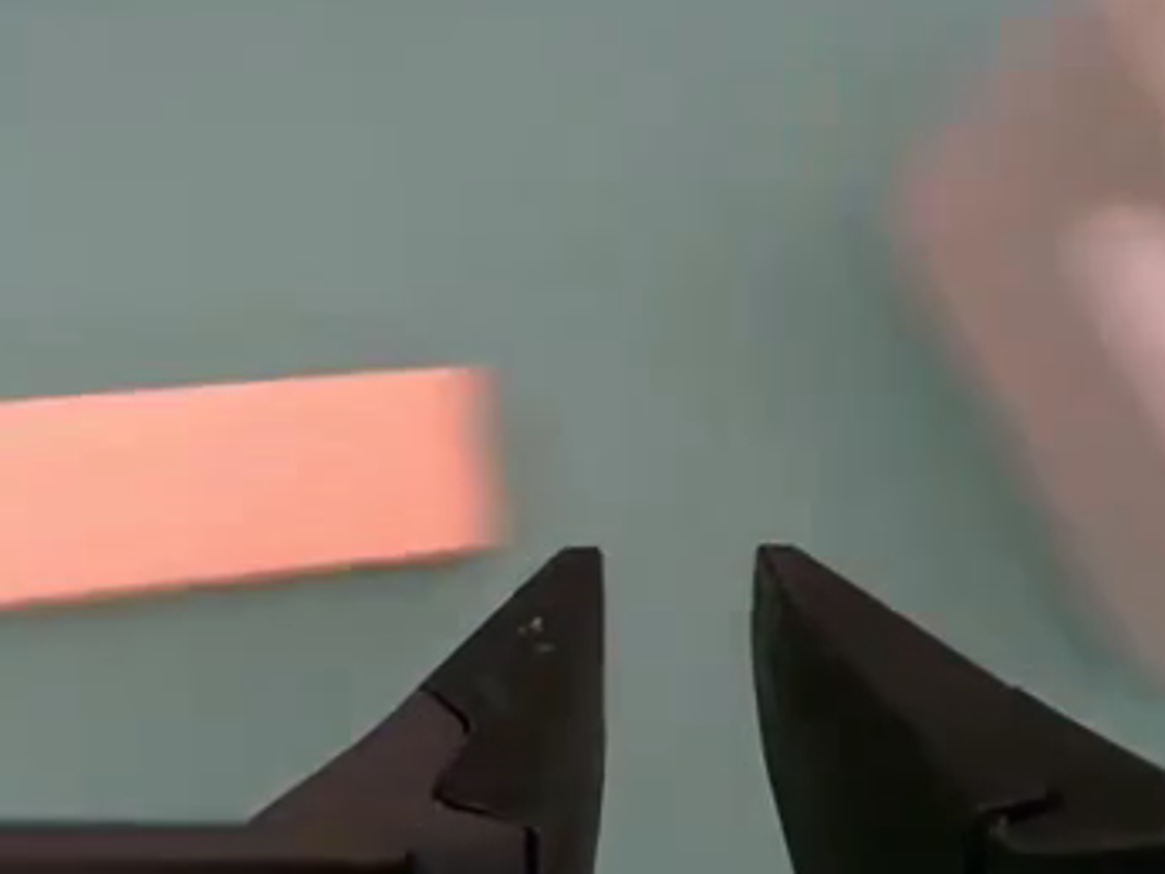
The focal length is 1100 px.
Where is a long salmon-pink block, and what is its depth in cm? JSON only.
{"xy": [28, 504], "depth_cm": 15.5}
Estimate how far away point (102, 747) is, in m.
0.162
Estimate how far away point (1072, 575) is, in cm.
20.6
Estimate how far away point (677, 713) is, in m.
0.184
